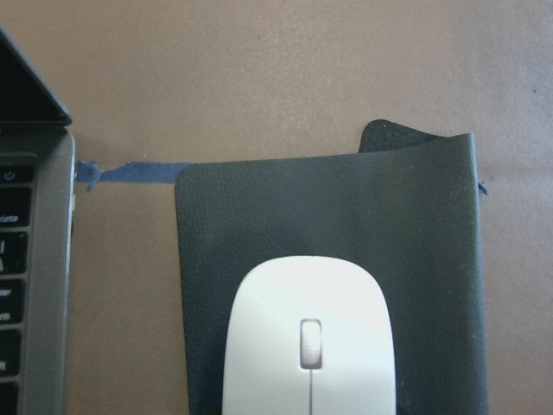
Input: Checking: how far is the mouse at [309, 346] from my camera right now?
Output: ~12.6 cm
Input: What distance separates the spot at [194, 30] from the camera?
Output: ~20.6 cm
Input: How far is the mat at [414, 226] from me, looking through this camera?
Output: ~18.9 cm
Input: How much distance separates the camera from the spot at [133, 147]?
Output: ~18.6 cm
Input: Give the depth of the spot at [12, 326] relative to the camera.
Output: ~15.4 cm
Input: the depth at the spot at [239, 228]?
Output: ~18.3 cm
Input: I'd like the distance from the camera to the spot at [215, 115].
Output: ~19.7 cm
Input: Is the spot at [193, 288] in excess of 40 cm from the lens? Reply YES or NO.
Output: NO
